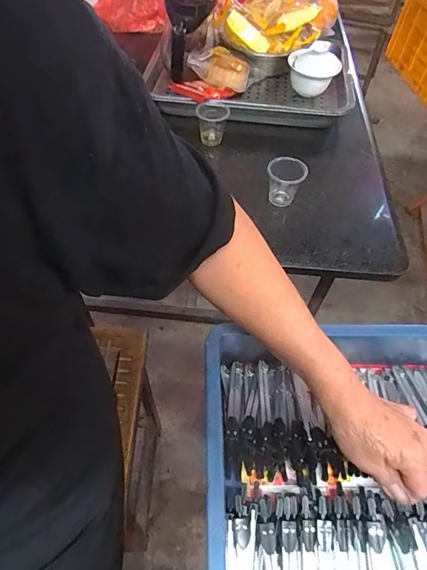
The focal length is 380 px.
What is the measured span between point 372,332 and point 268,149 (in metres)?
0.38

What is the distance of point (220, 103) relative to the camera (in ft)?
2.00

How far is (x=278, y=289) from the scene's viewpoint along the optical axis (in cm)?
32.3

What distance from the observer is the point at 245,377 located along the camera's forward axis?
1.389 ft

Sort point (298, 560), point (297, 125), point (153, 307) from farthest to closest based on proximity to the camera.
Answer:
point (153, 307) > point (297, 125) > point (298, 560)

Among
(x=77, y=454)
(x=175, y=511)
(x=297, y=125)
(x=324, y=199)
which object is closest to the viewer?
(x=77, y=454)

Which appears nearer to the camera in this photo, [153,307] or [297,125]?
[297,125]

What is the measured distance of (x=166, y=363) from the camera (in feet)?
3.11

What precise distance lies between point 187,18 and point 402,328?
53.2 centimetres

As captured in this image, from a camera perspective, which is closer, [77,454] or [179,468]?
[77,454]

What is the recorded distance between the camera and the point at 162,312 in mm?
906

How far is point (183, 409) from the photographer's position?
2.867 feet

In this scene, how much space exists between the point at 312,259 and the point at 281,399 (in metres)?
0.19

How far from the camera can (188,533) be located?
75.0 centimetres

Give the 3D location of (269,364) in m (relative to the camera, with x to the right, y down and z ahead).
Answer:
(0.061, 0.088, 0.422)

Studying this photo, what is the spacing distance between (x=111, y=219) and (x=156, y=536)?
760 millimetres

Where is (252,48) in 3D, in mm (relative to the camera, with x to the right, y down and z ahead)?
(63, -390, 646)

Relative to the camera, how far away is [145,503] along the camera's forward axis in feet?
2.39

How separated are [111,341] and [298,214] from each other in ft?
1.01

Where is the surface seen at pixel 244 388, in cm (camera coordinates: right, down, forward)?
(3.3, 11.2, 41.6)

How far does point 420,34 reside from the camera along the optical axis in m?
1.54

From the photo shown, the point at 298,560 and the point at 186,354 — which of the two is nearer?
the point at 298,560

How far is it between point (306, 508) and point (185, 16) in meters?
0.66
